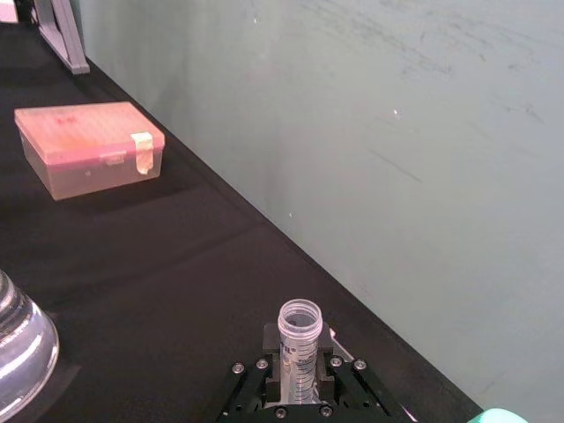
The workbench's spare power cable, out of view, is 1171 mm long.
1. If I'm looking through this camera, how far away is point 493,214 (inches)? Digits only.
21.7
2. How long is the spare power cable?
The spare power cable is 1171 mm long.
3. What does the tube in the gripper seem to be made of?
It seems to be made of clear plastic.
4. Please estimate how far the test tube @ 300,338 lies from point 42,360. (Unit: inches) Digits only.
6.6
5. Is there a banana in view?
No, there isn't.
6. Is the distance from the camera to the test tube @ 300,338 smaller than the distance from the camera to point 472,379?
Yes.
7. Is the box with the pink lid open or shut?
The box is shut.
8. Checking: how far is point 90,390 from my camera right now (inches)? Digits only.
8.6
